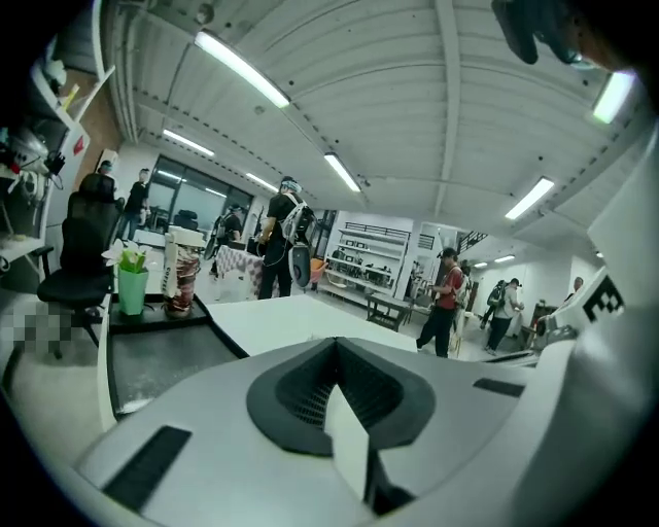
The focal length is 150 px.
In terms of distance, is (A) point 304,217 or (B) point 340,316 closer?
(B) point 340,316

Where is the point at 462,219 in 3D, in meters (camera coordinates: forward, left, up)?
(3.111, -3.221, 1.050)

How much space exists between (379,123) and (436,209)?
239.5 centimetres

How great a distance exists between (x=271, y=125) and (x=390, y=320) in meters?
3.705

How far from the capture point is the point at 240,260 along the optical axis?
154.5cm

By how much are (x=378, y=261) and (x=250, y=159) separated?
161.73 inches

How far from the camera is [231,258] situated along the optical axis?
1643mm

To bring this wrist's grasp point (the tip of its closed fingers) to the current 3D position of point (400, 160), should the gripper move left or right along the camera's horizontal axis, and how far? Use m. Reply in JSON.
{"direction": "right", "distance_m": 1.120}

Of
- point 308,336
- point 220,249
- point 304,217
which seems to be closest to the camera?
point 308,336

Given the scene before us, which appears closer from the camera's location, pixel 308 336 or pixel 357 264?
pixel 308 336

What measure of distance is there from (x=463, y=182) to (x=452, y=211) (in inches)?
50.75

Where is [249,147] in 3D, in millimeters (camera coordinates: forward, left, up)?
(2755, 1826, 2544)

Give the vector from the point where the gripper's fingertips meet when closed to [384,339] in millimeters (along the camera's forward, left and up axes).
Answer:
(435, -193, -242)

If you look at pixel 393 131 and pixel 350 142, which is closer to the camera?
pixel 393 131

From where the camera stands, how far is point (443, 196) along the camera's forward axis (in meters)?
2.483

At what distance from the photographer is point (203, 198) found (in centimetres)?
357.0

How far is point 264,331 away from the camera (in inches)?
15.23

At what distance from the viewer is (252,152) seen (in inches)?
116.28

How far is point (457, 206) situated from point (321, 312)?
3.840 meters

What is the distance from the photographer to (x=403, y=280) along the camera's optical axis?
3900 mm

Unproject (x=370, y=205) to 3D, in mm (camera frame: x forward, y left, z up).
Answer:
(4322, -1108, 1662)

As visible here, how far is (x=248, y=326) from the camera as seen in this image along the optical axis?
384 millimetres

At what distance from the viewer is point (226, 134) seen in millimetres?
2275

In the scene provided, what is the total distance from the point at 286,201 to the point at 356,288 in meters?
3.313

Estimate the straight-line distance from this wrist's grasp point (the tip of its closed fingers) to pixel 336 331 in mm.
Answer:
453

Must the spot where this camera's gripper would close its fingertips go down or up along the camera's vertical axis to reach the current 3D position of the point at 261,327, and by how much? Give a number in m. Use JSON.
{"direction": "down", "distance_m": 0.134}

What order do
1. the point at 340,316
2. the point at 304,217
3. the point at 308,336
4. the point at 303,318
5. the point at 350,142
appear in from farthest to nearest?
the point at 350,142 > the point at 304,217 > the point at 340,316 > the point at 303,318 > the point at 308,336
